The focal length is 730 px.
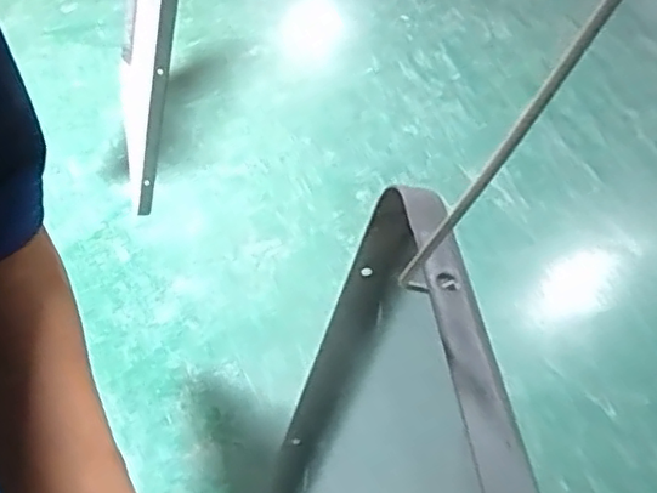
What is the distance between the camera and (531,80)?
2.607 metres

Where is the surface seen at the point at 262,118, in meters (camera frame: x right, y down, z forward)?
(-0.201, -0.392, 2.219)

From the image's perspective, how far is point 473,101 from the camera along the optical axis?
239.8 centimetres

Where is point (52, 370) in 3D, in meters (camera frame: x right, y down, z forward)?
(-0.124, 0.057, 0.322)

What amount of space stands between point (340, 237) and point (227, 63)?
827mm

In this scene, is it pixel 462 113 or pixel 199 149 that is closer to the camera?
pixel 199 149

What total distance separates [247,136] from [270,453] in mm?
980

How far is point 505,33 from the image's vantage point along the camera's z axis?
276.5 cm

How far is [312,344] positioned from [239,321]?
0.165m

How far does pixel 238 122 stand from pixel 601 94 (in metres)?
1.219

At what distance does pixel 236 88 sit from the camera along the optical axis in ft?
7.574

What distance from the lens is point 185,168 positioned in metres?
1.949

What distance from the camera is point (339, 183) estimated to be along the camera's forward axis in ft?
6.727

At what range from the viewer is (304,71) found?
247.8 cm

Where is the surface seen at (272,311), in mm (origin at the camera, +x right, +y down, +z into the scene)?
(-132, 143, 1688)

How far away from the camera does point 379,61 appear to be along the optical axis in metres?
2.518

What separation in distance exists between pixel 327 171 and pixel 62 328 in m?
1.746

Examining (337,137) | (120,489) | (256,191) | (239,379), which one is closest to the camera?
(120,489)

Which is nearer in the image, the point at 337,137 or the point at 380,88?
the point at 337,137

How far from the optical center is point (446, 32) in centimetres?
270.6

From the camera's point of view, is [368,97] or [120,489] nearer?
[120,489]

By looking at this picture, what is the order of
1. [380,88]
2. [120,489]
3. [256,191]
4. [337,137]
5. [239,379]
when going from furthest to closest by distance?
[380,88], [337,137], [256,191], [239,379], [120,489]

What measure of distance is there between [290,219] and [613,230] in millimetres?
841
